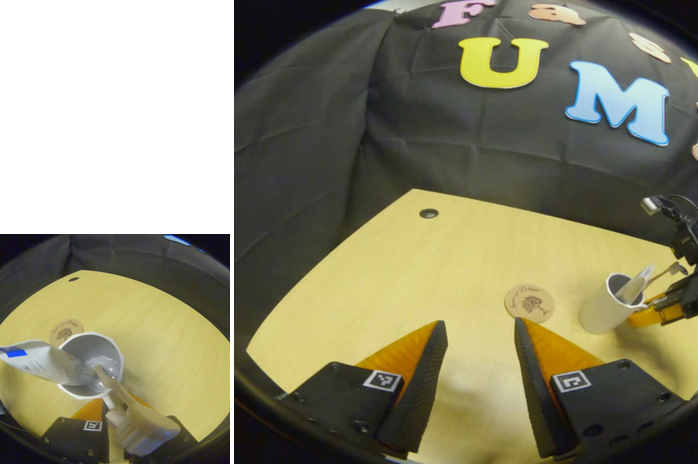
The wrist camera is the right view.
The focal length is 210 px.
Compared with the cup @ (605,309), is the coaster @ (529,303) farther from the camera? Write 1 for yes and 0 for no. 1
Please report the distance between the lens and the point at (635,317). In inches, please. 9.8 inches
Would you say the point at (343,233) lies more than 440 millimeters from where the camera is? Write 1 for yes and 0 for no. 1
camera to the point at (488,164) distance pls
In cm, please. 77.9 centimeters
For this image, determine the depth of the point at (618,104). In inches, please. 18.8 inches
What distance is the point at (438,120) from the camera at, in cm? 73.9 centimeters
